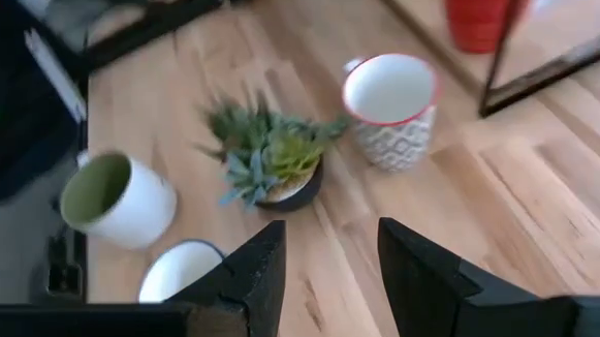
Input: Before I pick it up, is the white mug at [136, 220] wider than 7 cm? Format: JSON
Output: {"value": true}
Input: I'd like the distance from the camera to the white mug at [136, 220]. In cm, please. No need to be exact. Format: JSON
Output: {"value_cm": 38}
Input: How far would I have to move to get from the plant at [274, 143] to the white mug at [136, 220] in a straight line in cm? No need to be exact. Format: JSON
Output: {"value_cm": 18}
